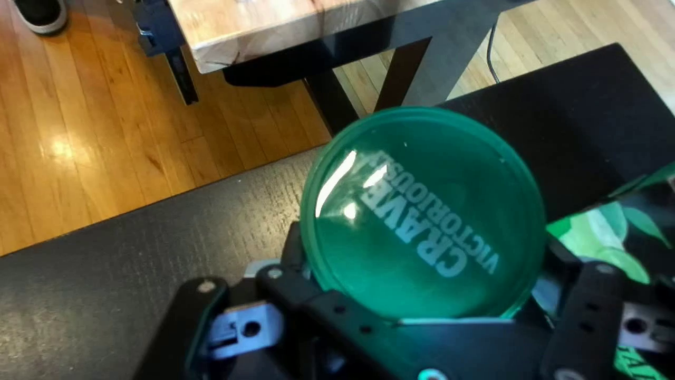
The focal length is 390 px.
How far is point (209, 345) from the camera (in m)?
0.09
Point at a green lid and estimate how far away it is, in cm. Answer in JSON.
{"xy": [423, 223], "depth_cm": 14.4}
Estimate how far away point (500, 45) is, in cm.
141.9
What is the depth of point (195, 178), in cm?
112.1
